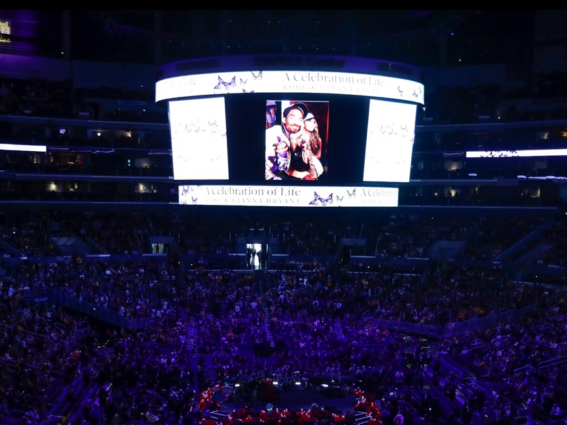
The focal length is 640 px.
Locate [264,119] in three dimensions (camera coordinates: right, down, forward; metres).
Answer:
(-0.84, -4.05, 27.89)

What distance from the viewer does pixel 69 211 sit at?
1565 inches

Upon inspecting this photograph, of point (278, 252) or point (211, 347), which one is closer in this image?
point (211, 347)

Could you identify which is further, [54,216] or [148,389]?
[54,216]

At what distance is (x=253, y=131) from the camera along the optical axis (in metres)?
28.2

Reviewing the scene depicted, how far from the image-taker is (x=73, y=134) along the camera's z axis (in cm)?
4357

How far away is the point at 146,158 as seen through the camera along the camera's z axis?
4517 cm

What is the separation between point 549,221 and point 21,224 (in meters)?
29.7

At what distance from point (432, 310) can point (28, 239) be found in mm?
21564

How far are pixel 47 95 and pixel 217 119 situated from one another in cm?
1940

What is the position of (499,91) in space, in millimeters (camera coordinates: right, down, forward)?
(14413, -8054, 43477)

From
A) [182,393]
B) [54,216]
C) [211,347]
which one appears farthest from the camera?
[54,216]

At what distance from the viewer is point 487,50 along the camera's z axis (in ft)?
148

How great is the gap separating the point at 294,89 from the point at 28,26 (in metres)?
26.2

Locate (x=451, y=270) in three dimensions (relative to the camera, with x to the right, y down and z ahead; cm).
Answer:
(888, 308, 3429)

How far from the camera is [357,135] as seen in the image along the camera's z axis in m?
28.6

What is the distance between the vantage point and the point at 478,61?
45104mm

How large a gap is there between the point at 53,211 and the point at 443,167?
84.5 ft

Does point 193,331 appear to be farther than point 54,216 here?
No

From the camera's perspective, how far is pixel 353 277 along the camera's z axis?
34865mm

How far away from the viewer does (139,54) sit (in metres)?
46.5

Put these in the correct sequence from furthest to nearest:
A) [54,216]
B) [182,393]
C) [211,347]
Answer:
1. [54,216]
2. [211,347]
3. [182,393]

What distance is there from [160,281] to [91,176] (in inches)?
455
